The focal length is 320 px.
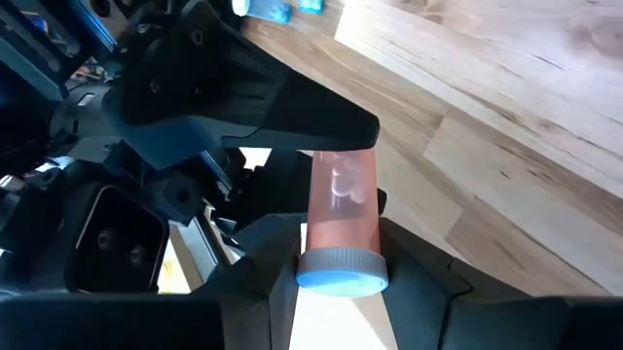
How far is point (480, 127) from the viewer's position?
20.9 cm

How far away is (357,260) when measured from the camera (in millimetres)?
84

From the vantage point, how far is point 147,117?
102 mm

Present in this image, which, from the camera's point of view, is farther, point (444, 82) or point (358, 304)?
point (358, 304)

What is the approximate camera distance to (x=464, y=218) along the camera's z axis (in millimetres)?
222

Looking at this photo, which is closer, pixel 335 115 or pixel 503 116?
pixel 335 115

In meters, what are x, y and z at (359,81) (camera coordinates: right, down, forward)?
(0.042, -0.088, 0.288)

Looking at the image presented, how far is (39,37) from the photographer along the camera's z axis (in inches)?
3.50

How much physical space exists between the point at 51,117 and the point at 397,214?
235 millimetres

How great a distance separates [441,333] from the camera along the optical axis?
0.063 metres

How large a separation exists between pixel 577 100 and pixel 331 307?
28.9cm

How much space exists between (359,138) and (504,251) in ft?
0.526

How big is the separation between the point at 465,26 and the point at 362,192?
177 mm

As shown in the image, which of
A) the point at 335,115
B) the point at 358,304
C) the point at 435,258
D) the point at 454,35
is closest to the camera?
the point at 435,258

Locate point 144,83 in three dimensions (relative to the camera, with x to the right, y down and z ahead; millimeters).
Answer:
(-55, -31, 101)

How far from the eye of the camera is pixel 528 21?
18.2 centimetres

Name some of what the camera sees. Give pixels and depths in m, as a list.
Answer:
- pink bottle [341, 208]: 0.094 m

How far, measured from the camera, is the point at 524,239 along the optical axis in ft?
0.637
